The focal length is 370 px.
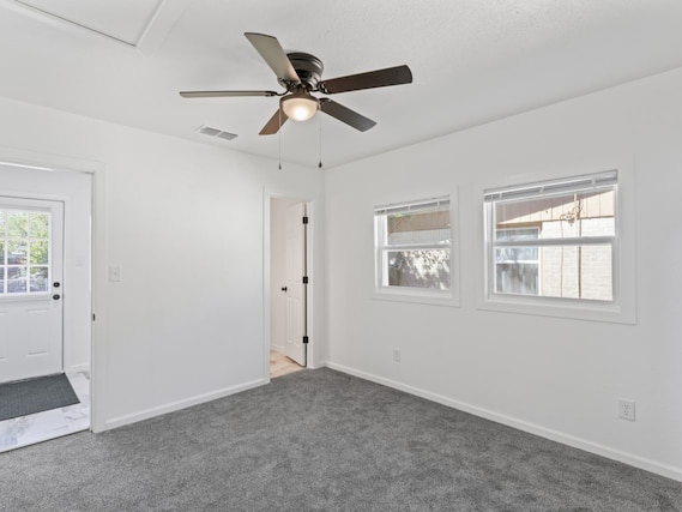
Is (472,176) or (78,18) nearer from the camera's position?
(78,18)

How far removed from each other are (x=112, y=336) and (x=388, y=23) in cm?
299

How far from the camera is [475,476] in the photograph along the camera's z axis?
90.9 inches

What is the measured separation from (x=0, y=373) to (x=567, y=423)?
217 inches

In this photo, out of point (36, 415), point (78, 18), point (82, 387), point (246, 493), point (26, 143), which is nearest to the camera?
point (78, 18)

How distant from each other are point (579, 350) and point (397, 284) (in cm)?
176

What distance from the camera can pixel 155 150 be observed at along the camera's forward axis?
3.22m

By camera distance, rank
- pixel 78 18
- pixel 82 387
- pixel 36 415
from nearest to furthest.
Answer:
1. pixel 78 18
2. pixel 36 415
3. pixel 82 387

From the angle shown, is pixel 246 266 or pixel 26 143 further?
pixel 246 266

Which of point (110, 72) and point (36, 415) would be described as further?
point (36, 415)

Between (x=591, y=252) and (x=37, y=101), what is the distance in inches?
161

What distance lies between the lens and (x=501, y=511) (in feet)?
6.56

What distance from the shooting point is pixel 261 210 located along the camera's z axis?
3973 mm

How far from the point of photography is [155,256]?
10.5 ft

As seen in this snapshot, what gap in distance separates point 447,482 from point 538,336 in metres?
1.30

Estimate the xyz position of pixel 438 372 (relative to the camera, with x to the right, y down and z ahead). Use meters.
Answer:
(0.91, 1.09, 3.47)

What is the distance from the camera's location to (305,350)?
4.60 m

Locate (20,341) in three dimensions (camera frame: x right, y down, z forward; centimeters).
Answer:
(-363, 96, 410)

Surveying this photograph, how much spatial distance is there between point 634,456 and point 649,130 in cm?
210

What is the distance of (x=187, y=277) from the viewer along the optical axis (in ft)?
11.2

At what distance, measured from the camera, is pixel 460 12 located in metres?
1.72

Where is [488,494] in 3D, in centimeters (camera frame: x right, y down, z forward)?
(85, 137, 214)

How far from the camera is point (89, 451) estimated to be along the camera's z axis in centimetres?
258
